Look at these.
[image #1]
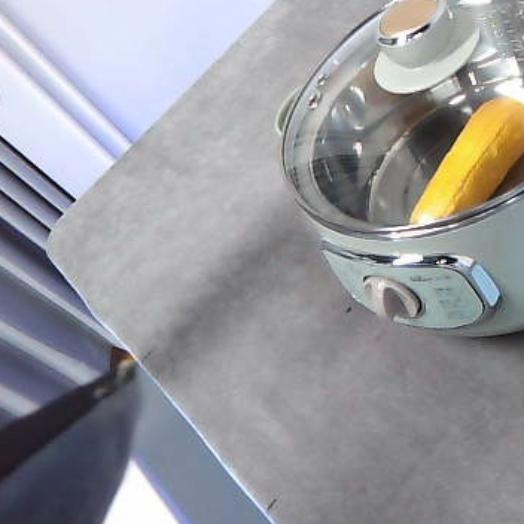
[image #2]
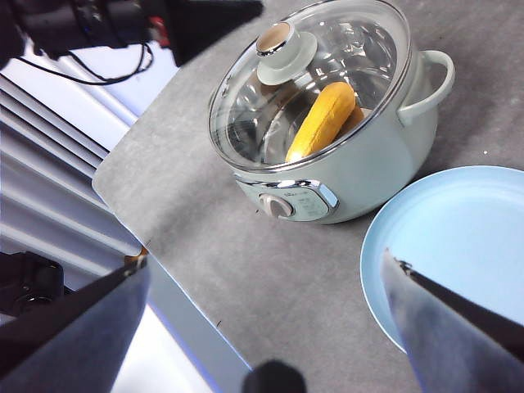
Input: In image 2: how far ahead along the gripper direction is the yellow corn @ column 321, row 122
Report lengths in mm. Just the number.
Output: 312
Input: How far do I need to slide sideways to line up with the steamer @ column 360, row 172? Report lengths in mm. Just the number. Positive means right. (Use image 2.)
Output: +91
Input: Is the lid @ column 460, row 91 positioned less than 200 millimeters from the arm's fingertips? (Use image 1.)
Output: No.
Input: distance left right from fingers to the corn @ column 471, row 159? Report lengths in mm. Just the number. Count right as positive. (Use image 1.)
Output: +81
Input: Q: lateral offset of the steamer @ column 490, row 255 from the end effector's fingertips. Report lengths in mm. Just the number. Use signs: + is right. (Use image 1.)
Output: +79
